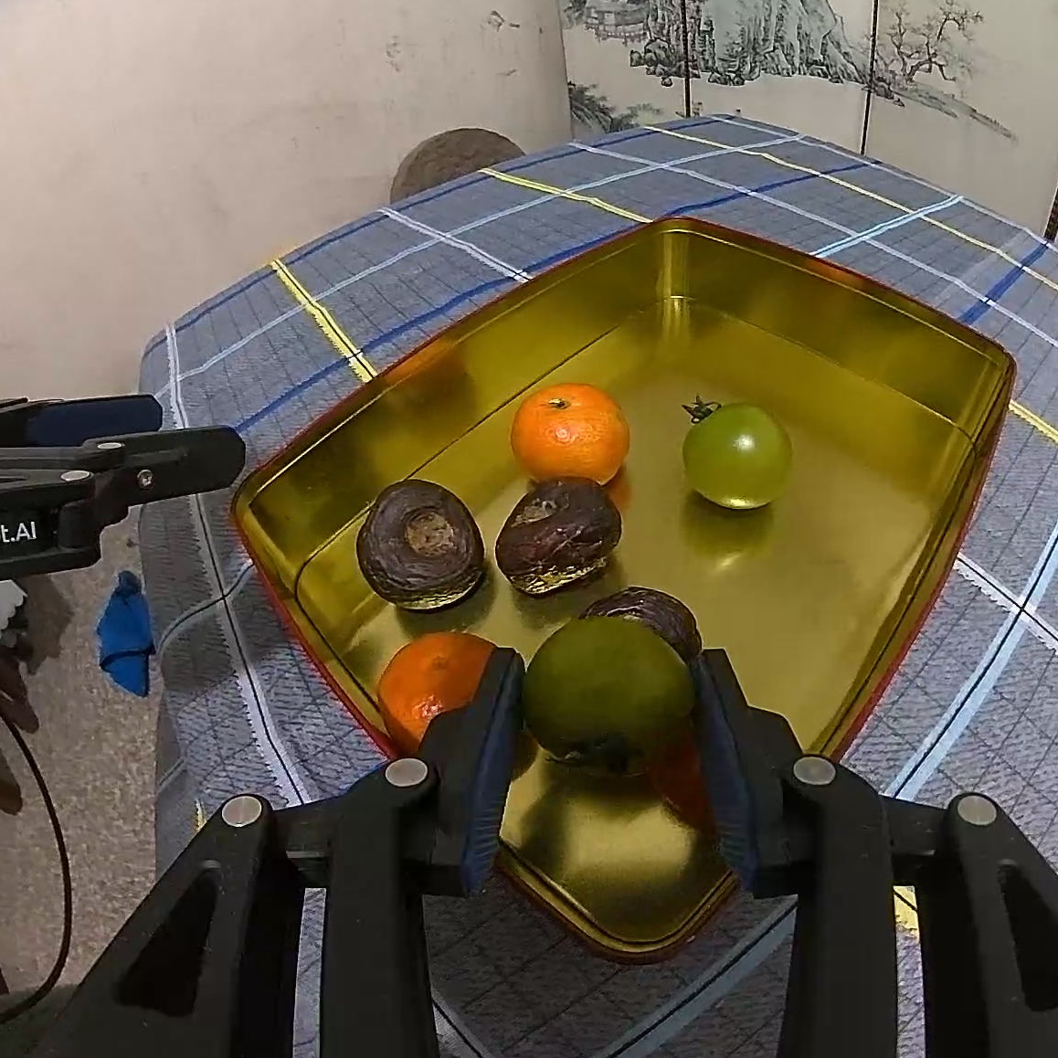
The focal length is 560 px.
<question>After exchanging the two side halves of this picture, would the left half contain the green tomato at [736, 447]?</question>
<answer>yes</answer>
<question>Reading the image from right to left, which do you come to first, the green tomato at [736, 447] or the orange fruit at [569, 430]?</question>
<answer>the green tomato</answer>
